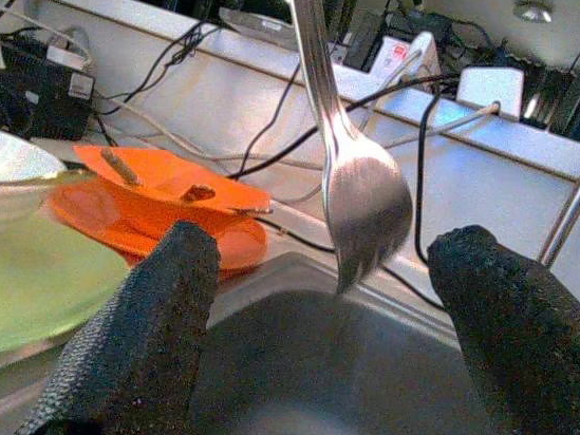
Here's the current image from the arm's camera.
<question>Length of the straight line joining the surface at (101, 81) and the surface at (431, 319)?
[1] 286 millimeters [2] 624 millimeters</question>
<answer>2</answer>
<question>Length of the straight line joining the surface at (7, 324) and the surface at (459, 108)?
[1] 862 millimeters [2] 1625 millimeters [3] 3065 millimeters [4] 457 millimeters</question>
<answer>4</answer>
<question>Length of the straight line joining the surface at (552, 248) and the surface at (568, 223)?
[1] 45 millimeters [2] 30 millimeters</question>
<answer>2</answer>
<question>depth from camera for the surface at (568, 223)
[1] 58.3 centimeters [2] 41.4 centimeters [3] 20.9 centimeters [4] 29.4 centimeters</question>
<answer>2</answer>
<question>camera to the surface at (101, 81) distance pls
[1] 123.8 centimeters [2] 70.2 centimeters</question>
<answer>2</answer>
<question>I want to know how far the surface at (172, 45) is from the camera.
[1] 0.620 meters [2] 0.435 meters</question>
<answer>1</answer>
